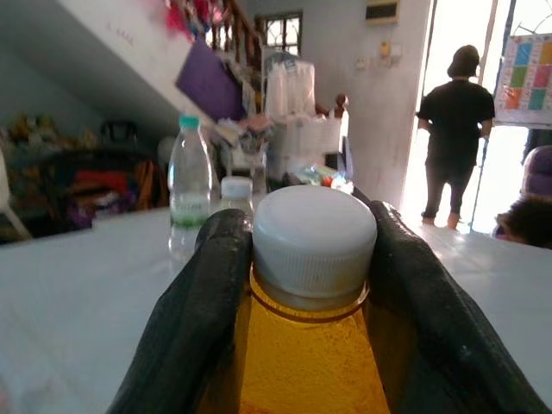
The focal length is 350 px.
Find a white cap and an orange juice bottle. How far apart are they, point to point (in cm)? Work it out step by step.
White cap: at (313, 242), depth ≈ 6.9 cm
Orange juice bottle: at (302, 363), depth ≈ 8.1 cm
Gap across the image ≈ 2.9 cm
Depth gap = 8.1 − 6.9 = 1.2 cm
Distance = √(gap across the image² + depth gap²) = √(2.9² + 1.2²) = 3.1 cm
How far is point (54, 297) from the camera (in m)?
0.40
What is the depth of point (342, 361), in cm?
8.1
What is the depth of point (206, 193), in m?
0.51
